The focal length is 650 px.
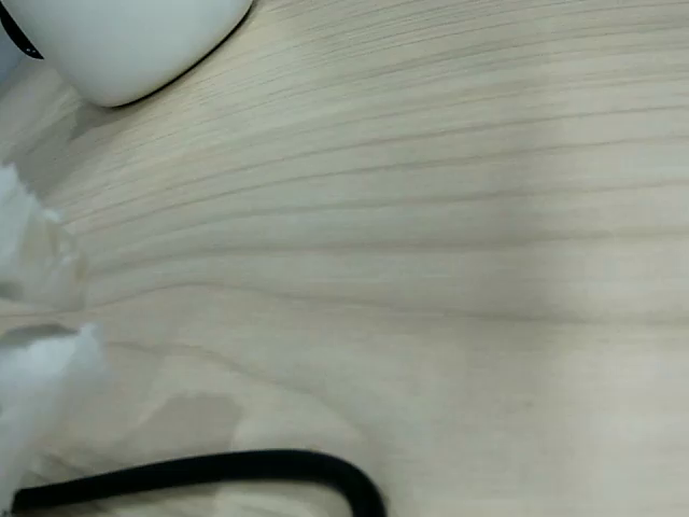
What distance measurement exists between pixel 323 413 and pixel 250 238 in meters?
0.041

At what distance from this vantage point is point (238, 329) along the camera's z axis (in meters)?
0.099

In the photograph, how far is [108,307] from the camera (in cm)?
12.1

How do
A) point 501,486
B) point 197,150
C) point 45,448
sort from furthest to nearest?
point 197,150 > point 45,448 > point 501,486

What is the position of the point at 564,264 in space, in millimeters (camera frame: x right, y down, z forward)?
(24, -1, 79)

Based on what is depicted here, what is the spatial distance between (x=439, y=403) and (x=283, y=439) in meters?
0.022

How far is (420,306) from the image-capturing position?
0.086 m

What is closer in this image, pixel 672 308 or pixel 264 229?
pixel 672 308

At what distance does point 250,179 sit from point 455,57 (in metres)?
0.047

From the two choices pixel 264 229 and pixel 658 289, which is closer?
pixel 658 289

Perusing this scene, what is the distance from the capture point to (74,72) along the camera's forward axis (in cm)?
16.2

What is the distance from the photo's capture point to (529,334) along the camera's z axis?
7.6 cm

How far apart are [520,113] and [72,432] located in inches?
3.84

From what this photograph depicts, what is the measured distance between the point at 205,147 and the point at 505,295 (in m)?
0.088

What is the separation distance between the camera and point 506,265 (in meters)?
0.084

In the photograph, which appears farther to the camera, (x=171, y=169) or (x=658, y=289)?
(x=171, y=169)

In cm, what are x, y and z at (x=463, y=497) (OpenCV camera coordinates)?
(1.0, 2.5, 6.7)

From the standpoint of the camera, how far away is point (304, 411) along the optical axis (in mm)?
84

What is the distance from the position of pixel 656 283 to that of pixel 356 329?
4.1 centimetres

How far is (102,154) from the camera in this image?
172mm

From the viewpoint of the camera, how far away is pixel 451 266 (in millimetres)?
88

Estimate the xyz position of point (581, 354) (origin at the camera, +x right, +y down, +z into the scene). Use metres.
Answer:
(0.024, 0.010, 0.071)

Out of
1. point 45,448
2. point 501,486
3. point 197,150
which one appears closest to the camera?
point 501,486
